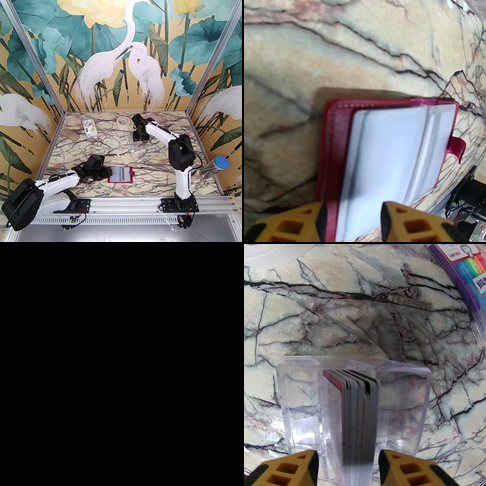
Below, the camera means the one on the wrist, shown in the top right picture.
Would the tool's pointing direction hit within 0.05 meters of the card holder seen at (334,136)? Reply YES or NO. YES
How far away from the viewer does the card holder seen at (334,136) sit? No need to be exact. Use a full sentence. The image puts the card holder seen at (334,136) at a depth of 0.08 meters.
